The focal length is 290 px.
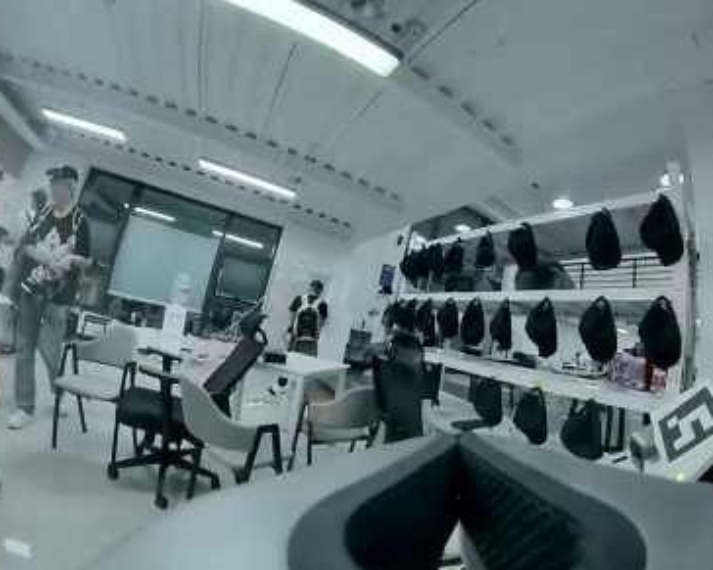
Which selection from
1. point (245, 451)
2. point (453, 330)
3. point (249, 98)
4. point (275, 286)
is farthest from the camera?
point (275, 286)

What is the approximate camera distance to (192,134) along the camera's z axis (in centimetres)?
306.3

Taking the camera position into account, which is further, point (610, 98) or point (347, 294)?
point (347, 294)

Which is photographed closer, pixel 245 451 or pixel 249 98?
pixel 245 451

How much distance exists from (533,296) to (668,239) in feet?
2.17

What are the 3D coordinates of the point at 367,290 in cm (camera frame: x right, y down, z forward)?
(17.7, 9.9, 510.9)

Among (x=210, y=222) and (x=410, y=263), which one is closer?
(x=410, y=263)

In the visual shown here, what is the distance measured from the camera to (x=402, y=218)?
4.00m

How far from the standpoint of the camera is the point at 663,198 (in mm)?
718

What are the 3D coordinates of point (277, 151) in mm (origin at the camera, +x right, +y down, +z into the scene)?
(-968, -1520, 3394)

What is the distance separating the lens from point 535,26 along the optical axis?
114.3 centimetres

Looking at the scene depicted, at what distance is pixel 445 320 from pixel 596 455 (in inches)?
44.88

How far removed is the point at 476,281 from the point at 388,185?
6.915 feet

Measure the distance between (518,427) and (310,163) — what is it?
3466 mm

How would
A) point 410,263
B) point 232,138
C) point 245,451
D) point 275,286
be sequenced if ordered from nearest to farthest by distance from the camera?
point 245,451 → point 410,263 → point 232,138 → point 275,286

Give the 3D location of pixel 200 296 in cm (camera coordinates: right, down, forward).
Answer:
(-259.5, 18.3, 496.9)

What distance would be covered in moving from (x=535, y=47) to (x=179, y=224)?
209.67 inches

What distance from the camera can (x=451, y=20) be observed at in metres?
1.34

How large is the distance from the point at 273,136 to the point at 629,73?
3297 millimetres

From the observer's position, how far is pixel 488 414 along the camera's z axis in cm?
126.7

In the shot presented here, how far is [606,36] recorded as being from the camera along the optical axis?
0.96 meters

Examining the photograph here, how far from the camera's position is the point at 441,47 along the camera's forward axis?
155.5 cm

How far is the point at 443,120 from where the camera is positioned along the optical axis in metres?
1.98
